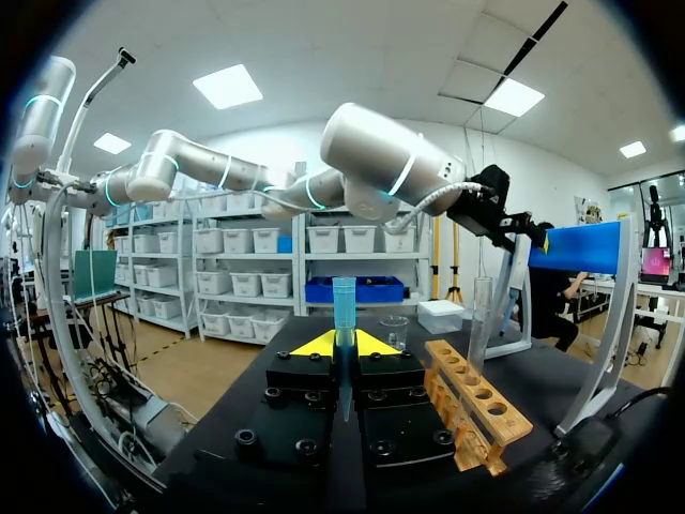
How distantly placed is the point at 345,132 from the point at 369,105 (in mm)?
2466

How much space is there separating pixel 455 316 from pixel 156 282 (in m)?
3.06

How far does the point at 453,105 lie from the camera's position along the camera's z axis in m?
1.99

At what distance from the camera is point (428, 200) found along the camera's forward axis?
258mm

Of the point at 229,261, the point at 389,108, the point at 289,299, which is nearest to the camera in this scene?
the point at 289,299

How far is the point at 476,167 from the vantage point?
2.41 meters

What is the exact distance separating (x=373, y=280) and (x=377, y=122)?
212.2cm

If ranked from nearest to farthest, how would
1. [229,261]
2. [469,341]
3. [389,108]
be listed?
[469,341], [389,108], [229,261]

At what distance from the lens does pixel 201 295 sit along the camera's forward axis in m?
1.98

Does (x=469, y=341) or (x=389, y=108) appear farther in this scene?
(x=389, y=108)

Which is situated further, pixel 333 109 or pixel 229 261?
pixel 229 261

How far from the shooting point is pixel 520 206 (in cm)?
239.2

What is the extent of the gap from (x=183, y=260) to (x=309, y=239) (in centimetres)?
162.1

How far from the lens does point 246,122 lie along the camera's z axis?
2.35 m

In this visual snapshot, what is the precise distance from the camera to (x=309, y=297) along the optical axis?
6.266 feet

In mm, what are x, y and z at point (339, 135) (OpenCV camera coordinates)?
(-9, -140, 250)

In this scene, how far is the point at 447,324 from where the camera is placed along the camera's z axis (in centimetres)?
56.3

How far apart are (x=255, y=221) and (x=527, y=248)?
252.4 centimetres

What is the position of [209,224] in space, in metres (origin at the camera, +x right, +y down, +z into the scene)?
(-1.690, -0.321, 2.395)

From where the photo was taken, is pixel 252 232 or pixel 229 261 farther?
pixel 229 261

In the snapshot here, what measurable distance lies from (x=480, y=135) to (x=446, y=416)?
329.8cm

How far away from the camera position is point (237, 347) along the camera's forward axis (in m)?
1.97

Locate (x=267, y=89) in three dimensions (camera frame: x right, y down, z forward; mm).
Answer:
(-818, -1647, 1774)
